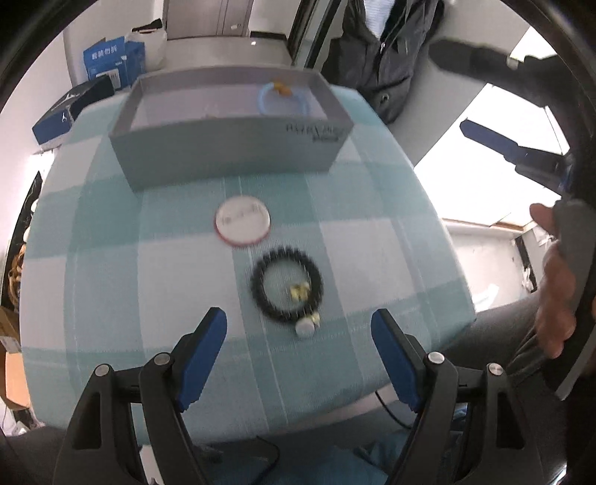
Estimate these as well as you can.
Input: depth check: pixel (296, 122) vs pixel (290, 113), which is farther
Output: pixel (290, 113)
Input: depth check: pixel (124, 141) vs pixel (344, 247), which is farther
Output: pixel (344, 247)
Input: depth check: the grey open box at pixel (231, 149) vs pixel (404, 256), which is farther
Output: pixel (404, 256)
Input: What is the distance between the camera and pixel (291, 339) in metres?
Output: 0.144
